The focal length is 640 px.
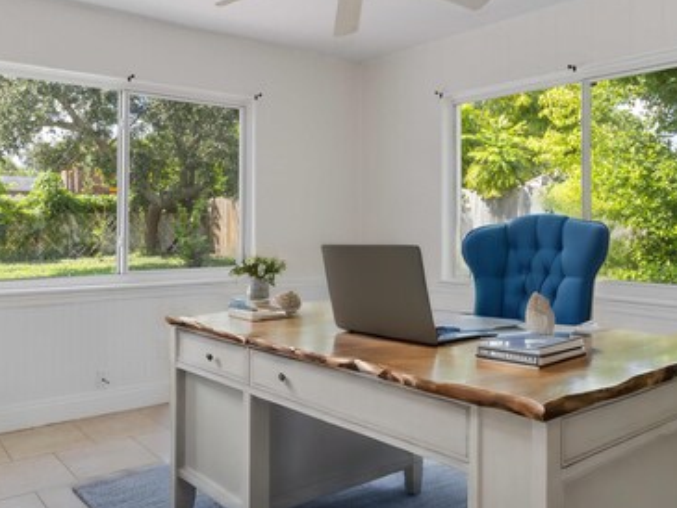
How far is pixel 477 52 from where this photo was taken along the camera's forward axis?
14.3 feet

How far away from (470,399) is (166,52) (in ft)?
11.0

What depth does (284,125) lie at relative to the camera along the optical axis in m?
4.73

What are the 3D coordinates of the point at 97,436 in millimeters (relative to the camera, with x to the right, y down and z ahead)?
(-1335, 1010, 3443)

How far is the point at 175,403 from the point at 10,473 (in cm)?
108

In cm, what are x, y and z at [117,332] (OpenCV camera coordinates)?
(-138, 49, 389)

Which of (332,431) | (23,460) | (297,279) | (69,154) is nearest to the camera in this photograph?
(332,431)

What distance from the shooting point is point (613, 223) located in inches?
151

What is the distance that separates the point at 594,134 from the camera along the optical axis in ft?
12.8

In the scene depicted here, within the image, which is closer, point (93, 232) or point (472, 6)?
point (472, 6)

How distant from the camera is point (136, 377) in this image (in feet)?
13.1

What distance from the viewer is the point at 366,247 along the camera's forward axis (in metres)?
1.94

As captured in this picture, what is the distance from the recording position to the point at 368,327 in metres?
2.09

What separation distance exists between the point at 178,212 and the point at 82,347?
110cm

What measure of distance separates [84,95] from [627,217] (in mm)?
3232

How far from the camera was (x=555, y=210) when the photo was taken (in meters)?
4.10

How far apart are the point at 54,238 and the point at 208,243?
3.58 feet

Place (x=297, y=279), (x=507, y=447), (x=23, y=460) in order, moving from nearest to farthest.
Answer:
(x=507, y=447), (x=23, y=460), (x=297, y=279)

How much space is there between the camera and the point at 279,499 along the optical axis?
92.3 inches

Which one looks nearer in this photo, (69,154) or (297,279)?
(69,154)

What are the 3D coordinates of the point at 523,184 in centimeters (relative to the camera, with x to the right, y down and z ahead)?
(117, -45, 429)

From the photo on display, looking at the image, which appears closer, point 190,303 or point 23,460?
point 23,460

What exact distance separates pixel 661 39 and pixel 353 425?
9.35 ft
